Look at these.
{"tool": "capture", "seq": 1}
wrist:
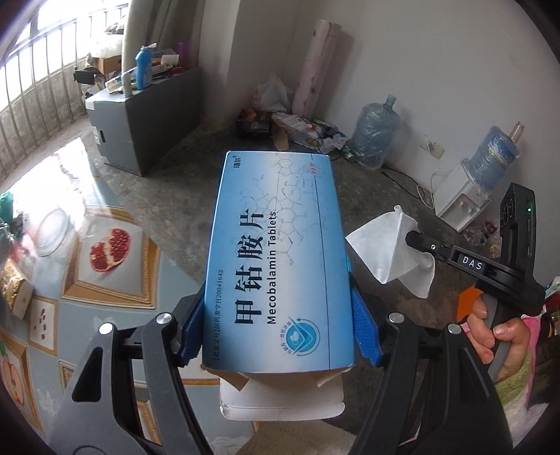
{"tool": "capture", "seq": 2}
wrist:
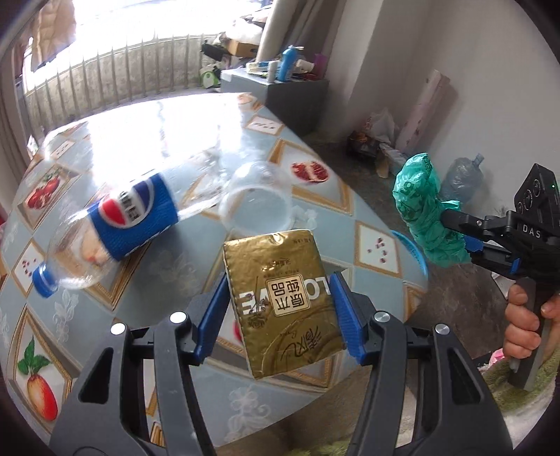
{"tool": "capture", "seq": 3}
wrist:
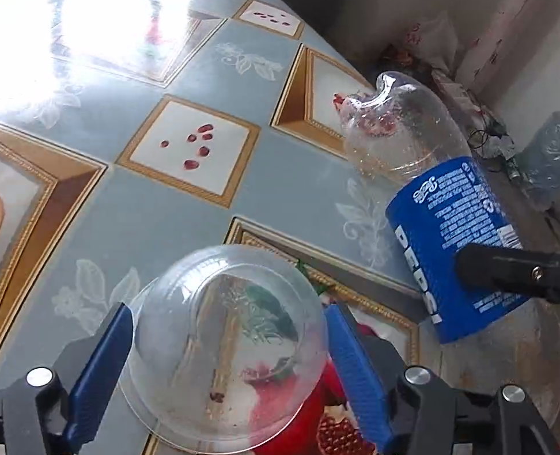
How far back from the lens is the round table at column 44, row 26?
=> 21.8 centimeters
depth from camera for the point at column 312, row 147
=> 22.3 centimeters
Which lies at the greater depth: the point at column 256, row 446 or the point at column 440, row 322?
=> the point at column 440, row 322
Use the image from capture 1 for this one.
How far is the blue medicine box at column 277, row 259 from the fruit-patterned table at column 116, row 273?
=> 19.1 centimeters
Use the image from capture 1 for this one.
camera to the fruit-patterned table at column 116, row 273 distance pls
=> 17.3 centimeters
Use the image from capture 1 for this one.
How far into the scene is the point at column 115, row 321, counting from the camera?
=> 14.4 centimeters
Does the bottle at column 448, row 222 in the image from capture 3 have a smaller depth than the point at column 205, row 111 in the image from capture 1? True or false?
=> true
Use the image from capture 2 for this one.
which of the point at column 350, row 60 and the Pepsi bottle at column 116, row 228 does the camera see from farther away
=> the point at column 350, row 60
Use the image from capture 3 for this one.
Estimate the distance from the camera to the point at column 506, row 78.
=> 130.6 centimeters
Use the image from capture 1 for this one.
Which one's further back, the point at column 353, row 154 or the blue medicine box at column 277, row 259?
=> the point at column 353, row 154
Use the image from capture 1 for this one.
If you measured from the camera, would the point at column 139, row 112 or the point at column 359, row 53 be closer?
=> the point at column 139, row 112
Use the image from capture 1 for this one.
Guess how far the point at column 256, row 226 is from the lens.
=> 10.9 centimeters
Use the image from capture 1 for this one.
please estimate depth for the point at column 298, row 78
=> 124.4 centimeters
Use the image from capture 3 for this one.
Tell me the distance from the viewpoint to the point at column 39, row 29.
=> 21.5 centimeters
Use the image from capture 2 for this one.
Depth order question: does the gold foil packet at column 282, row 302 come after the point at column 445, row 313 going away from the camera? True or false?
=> false
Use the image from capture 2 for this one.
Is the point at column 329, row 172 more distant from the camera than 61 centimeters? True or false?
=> false
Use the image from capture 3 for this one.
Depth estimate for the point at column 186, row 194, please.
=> 17.7 centimeters
